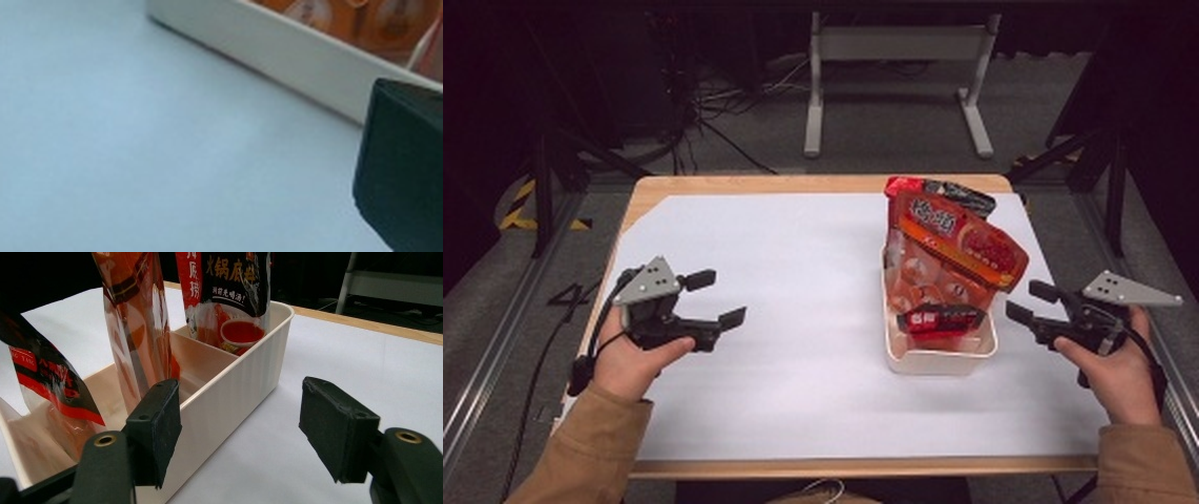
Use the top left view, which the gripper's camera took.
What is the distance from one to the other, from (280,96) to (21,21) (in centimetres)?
18.7

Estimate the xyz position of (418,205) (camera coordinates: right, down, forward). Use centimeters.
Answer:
(3.2, 1.3, 9.7)

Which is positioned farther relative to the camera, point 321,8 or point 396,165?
point 321,8

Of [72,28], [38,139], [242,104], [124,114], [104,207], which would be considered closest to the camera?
[104,207]

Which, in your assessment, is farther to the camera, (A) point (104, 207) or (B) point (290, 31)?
(B) point (290, 31)

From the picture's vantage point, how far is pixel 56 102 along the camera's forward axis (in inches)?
12.53

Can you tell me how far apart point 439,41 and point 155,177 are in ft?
0.547

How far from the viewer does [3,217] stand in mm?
250

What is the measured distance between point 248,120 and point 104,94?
89 mm

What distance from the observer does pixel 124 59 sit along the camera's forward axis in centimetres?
36.1

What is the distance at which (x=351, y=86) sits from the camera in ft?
1.080

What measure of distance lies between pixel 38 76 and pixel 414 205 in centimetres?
28.0

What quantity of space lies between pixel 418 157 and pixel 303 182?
21.3 centimetres

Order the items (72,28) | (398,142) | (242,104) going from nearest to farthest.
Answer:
(398,142) < (242,104) < (72,28)

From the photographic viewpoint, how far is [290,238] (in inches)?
10.94

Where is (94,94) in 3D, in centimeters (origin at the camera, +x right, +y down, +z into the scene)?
(-7.9, -1.9, 33.0)

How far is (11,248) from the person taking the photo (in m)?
0.238

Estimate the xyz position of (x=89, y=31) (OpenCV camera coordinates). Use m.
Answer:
(-0.094, -0.067, 0.377)

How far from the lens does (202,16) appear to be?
0.364m

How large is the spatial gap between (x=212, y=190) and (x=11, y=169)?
106mm

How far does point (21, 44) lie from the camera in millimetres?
354

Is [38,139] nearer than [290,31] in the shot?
Yes

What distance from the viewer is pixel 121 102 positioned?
32.9 cm
